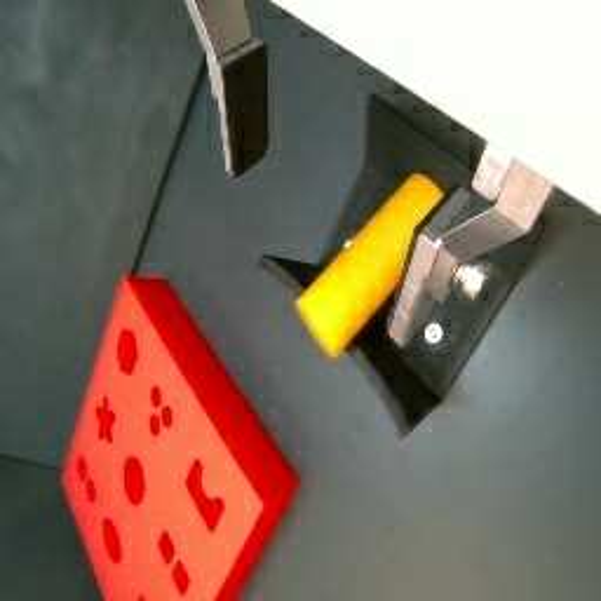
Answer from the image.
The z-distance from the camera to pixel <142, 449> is 35.3 centimetres.
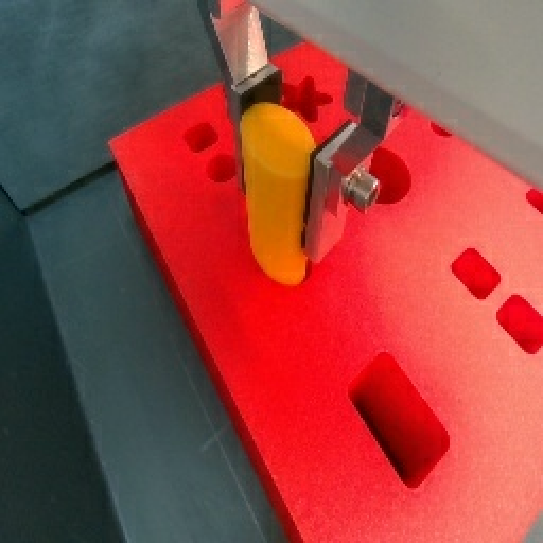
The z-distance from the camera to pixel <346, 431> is 12.7 centimetres.
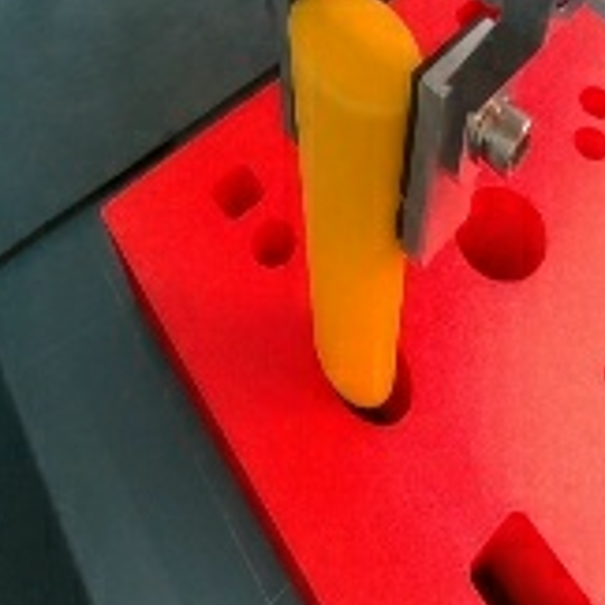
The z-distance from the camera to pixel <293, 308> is 21.4 centimetres.
